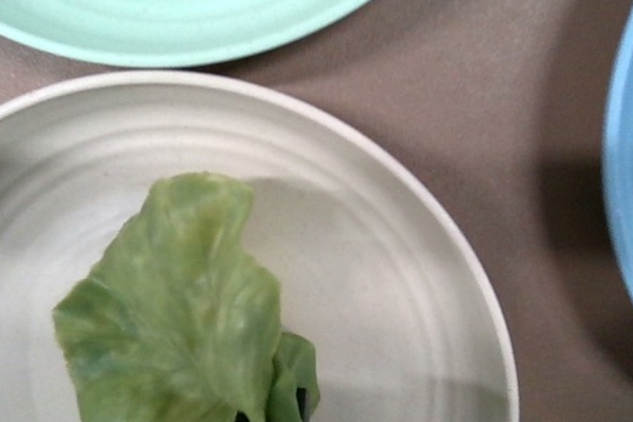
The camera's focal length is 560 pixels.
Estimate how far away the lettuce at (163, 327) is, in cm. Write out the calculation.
Actual size ≈ 6.2 cm
Edges: (64, 356), (279, 294)
Size in the image = √((279 − 64)² + (356 − 294)²) = 224 px
Depth = focal length × actual size / size in the image = 560 × 6.2 / 224 = 15.5 cm
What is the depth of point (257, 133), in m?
0.15
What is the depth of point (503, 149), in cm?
16.2
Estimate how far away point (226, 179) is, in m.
0.15
